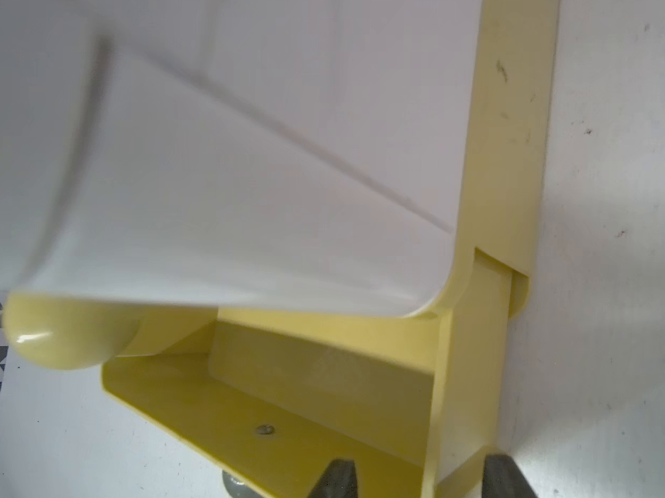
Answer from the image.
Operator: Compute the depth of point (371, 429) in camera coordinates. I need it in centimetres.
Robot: 15.2 centimetres
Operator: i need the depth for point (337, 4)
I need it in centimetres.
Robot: 5.0 centimetres
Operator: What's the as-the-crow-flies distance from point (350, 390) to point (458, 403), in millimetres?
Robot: 75 millimetres
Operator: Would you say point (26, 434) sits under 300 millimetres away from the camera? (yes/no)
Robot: no
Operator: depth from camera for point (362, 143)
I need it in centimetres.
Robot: 5.3 centimetres
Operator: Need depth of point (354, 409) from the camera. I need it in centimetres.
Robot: 15.9 centimetres
